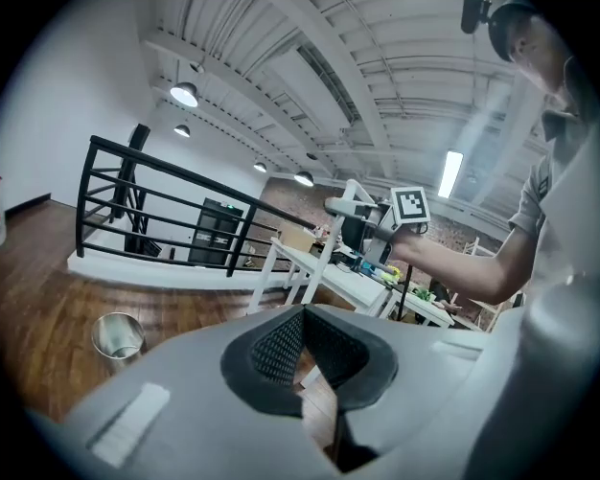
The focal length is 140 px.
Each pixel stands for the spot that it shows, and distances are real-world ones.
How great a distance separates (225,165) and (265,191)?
89.54 inches

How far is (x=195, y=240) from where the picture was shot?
5.725 metres

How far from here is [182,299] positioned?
0.966m

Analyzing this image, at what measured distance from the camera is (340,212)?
26.1 centimetres

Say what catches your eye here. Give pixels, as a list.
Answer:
- trash can (119, 337)

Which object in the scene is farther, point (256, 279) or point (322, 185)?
point (322, 185)

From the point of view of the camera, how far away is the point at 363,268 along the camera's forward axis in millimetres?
1561

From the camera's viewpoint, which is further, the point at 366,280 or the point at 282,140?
the point at 282,140

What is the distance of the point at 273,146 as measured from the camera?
447.6cm

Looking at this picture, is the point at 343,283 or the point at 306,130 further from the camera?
the point at 306,130

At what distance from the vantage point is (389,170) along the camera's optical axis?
258.0 cm

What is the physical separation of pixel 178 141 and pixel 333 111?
17.237 feet

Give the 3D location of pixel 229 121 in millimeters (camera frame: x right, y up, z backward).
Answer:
(-2047, 3442, -3212)

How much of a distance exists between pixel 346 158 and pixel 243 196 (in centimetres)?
337.4

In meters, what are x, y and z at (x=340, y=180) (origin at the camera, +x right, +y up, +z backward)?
(1.236, 1.799, -4.102)

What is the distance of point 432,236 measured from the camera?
2.521 metres

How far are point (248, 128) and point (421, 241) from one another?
17.096ft

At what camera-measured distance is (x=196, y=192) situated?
4.803 meters
